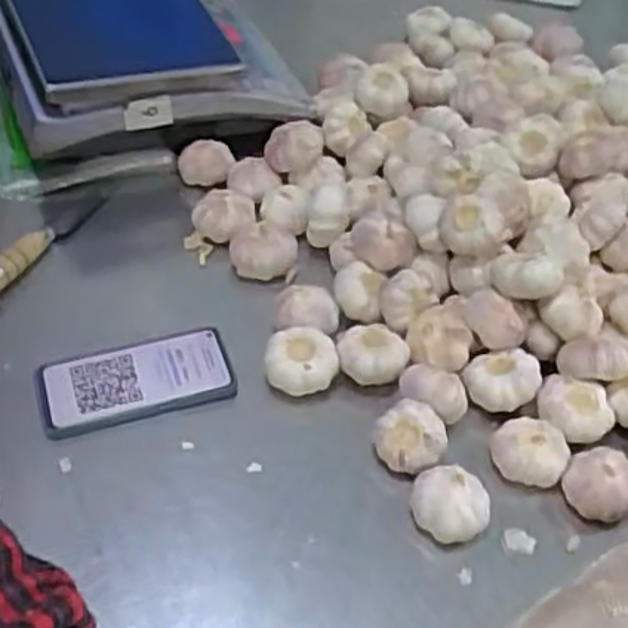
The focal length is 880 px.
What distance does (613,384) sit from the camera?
0.737 m

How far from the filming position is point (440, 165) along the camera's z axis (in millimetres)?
813

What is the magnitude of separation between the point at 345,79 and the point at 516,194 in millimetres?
250

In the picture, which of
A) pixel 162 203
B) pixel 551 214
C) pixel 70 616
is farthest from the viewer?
pixel 162 203

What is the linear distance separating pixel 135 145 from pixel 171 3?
0.569ft

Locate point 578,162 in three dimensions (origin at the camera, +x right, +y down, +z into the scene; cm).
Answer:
(25.4, -14.5, 85.8)

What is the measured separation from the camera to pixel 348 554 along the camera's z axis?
2.137 feet

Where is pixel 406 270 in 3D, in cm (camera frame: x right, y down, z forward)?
(8.2, -3.8, 78.1)

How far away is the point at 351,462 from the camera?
0.708 meters

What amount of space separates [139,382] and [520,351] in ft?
1.054

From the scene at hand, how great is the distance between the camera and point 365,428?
2.400 ft

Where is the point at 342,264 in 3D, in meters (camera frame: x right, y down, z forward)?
(0.027, -0.046, 0.832)

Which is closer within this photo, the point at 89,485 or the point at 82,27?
the point at 89,485

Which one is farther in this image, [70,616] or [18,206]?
[18,206]

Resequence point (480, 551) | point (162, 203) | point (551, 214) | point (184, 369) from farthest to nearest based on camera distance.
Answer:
1. point (162, 203)
2. point (551, 214)
3. point (184, 369)
4. point (480, 551)

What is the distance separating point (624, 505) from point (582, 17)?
1.228m

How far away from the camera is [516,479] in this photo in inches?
27.18

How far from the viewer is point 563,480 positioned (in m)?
0.689

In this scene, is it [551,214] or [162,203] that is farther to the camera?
[162,203]

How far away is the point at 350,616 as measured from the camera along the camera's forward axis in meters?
0.609

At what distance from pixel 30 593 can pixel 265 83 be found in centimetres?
65.6

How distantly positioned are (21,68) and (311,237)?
318 mm

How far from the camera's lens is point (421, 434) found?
0.687 m
